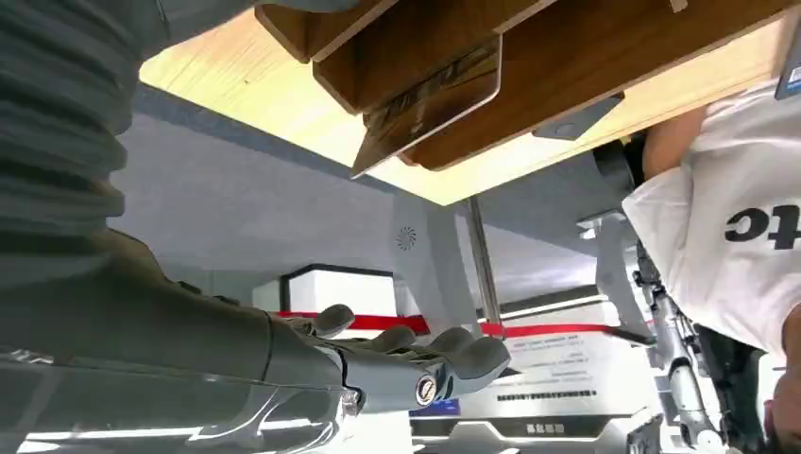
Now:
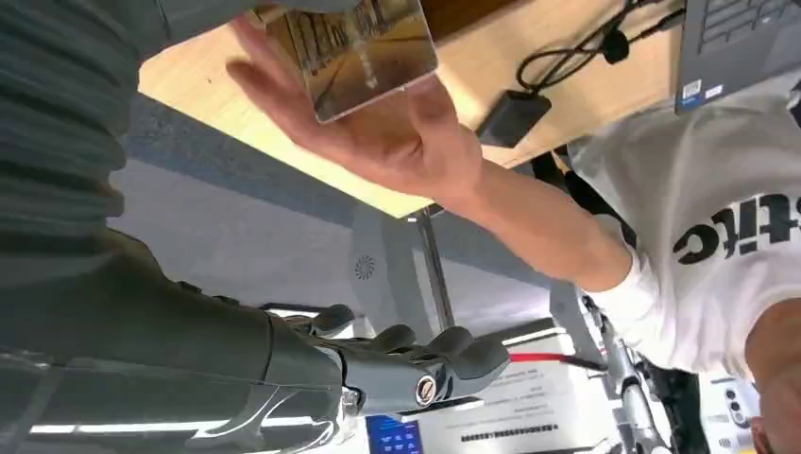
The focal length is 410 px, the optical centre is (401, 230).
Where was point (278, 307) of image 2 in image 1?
[320, 269]
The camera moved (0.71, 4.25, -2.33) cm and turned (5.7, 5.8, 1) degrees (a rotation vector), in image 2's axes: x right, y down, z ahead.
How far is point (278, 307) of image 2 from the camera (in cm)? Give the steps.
In image 1: (320, 269)
Lens distortion: small
Corrected for the turn = (320, 269) rotated by (-5.7, -5.8, -1) degrees = (275, 314)
Shift in y = 314 − 307 = 7 px, too small to triangulate
Depth by eye ≈ 353.7 cm
